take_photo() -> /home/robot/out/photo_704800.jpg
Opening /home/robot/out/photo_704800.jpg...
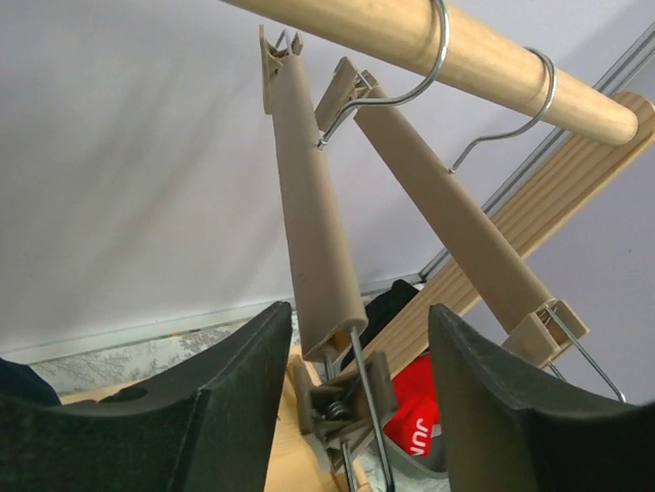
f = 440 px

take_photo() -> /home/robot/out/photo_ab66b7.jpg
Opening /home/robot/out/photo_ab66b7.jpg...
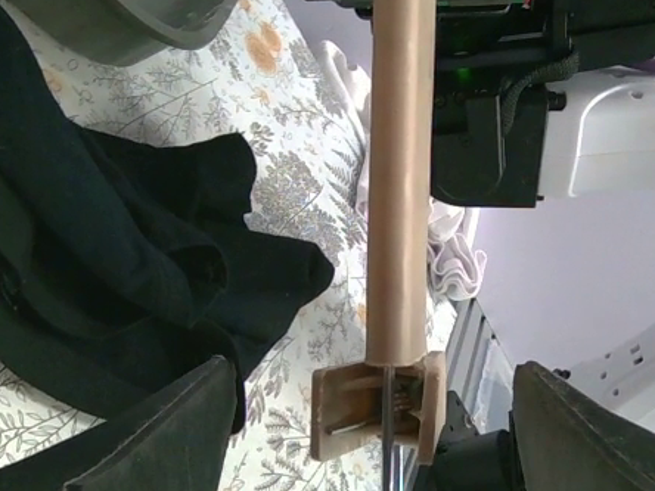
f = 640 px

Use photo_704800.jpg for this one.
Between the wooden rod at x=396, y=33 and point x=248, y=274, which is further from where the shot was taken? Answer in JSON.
{"value": "point x=248, y=274"}

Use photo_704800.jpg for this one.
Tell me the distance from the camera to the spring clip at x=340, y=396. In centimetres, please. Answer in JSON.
{"value_cm": 14.8}

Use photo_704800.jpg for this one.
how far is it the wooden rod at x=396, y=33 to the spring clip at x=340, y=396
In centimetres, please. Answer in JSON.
{"value_cm": 12.2}

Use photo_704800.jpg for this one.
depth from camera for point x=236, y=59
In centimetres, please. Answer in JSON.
{"value_cm": 41.1}

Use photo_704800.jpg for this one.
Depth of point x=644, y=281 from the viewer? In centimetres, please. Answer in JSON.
{"value_cm": 78.3}

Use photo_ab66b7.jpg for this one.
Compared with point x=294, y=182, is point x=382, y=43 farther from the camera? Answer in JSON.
{"value": false}

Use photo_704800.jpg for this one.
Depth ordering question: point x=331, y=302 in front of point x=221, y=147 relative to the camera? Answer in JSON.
{"value": true}

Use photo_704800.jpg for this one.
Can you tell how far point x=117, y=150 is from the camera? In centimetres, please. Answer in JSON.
{"value_cm": 42.8}

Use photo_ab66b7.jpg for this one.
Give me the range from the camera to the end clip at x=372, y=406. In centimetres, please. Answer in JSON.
{"value_cm": 13.7}

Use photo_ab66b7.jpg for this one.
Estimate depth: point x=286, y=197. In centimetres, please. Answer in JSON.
{"value_cm": 51.9}

